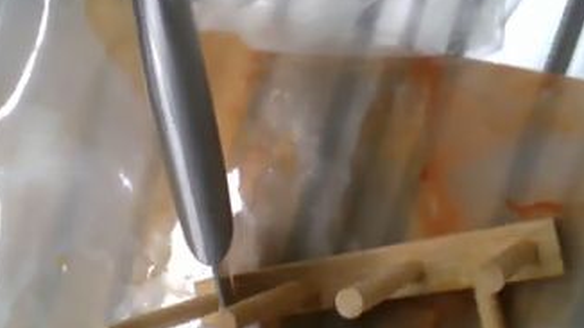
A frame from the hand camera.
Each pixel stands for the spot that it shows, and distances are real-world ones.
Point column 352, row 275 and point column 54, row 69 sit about 177 mm from each other.
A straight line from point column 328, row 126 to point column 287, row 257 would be 61 mm long.
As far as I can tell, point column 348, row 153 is 350 mm from the camera.
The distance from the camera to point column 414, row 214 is 340 mm.
